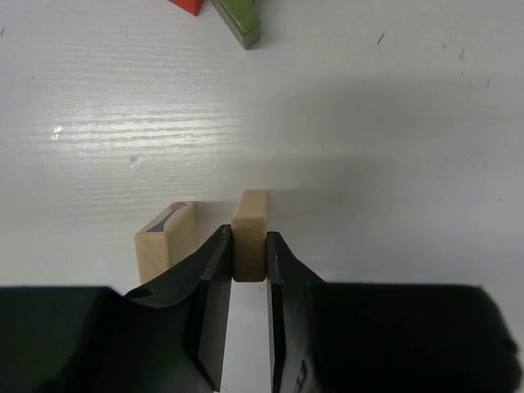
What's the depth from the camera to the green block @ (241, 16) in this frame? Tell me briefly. Close to 14.5 cm.
